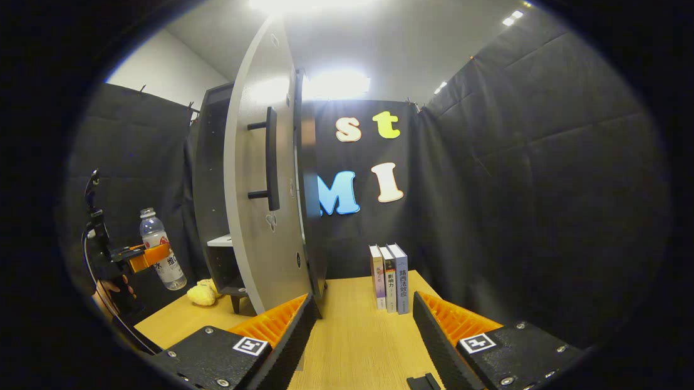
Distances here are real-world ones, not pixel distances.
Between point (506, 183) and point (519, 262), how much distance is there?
5.09 inches

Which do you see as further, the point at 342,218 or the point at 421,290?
the point at 342,218

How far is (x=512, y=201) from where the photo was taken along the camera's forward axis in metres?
0.202

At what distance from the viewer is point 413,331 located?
16.1cm

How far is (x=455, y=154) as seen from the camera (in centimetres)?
32.4

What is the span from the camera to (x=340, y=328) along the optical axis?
0.611ft

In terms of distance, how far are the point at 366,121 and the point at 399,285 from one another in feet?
1.319

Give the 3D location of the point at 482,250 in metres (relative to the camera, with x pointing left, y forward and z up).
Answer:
(-0.220, 0.258, -0.101)

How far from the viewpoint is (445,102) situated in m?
0.327

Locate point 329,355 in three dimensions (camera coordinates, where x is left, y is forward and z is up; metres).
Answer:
(0.023, 0.137, -0.182)

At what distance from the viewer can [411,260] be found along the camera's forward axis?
0.381m

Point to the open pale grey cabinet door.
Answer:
(255, 183)

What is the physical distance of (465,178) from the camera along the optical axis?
11.93 inches

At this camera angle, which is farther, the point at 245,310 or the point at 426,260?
the point at 426,260

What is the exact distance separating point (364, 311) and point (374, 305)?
1.9 cm

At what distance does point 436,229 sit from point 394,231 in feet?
0.278

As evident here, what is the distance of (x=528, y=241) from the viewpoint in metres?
0.171

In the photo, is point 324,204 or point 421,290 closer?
point 421,290
